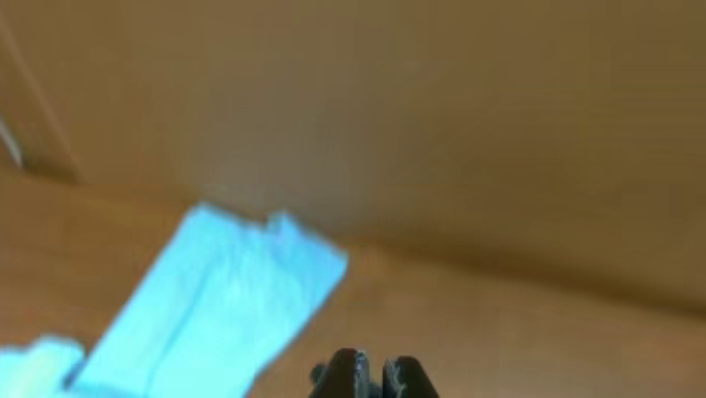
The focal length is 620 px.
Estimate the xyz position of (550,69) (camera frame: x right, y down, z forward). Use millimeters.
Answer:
(154, -101, 475)

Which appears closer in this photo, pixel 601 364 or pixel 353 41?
pixel 353 41

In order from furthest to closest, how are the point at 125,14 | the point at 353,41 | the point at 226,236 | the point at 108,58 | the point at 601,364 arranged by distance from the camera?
the point at 226,236 → the point at 601,364 → the point at 108,58 → the point at 125,14 → the point at 353,41

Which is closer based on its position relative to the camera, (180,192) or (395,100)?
(395,100)

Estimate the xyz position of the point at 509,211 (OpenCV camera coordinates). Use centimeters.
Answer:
(16.0, 1.2, 62.7)

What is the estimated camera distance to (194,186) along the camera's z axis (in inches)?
28.46

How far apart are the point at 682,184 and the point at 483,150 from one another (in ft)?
0.588

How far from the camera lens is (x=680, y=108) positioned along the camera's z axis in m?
0.475

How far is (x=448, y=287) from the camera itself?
27.98 inches

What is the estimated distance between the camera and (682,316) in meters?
0.700

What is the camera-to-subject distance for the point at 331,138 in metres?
0.600

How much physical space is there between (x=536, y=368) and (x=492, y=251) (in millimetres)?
130

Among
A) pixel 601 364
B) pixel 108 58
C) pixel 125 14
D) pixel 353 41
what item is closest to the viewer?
pixel 353 41

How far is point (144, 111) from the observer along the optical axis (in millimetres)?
636

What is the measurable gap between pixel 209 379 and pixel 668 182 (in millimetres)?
466

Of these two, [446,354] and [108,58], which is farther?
[446,354]

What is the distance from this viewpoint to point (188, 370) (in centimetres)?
62.0

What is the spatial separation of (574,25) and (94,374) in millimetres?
531

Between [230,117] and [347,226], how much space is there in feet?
0.626

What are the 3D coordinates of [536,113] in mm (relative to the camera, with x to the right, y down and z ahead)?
(155, -72, 514)

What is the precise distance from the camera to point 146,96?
0.615 metres

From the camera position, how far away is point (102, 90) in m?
0.623

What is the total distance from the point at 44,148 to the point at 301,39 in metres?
0.405
